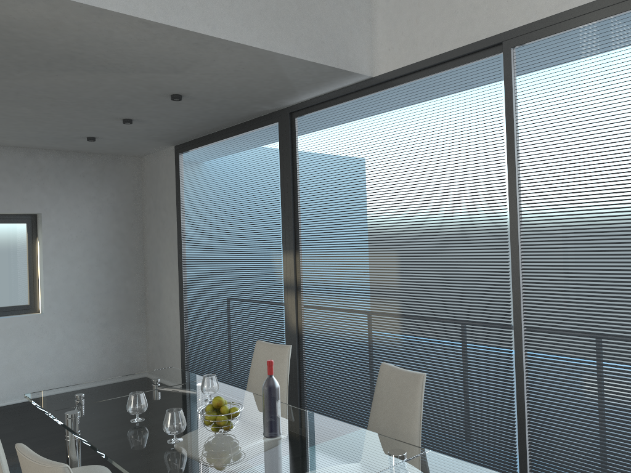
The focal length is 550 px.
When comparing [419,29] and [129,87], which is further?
[129,87]

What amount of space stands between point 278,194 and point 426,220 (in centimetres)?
159

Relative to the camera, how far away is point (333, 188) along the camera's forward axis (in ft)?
13.6

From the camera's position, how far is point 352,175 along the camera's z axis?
13.1ft

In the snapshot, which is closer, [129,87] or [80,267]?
[129,87]

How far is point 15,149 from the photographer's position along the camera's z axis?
19.1ft

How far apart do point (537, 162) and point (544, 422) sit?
1.38m

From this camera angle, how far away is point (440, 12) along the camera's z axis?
3.34 meters

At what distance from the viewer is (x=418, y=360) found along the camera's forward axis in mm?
3549

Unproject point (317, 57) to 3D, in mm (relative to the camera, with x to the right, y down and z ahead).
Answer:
(10, -1126, 3437)

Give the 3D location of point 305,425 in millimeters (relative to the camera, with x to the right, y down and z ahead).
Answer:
(-46, 860, 2480)

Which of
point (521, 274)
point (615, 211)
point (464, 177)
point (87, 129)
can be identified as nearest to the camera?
point (615, 211)

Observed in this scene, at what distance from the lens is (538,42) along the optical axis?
288cm

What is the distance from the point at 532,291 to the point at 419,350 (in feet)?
2.87

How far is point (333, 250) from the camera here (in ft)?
13.6

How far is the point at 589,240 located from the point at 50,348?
18.1ft

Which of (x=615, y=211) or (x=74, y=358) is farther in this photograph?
(x=74, y=358)

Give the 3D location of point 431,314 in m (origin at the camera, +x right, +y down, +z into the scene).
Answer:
(0.73, 0.49, 3.44)

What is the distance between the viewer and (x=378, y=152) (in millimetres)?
3786

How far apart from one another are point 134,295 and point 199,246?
58.4 inches

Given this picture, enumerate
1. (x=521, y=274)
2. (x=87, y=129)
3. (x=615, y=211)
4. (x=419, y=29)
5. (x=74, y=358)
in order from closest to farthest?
(x=615, y=211), (x=521, y=274), (x=419, y=29), (x=87, y=129), (x=74, y=358)

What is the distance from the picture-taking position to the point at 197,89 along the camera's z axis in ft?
12.9

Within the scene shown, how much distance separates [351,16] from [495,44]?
1040 mm
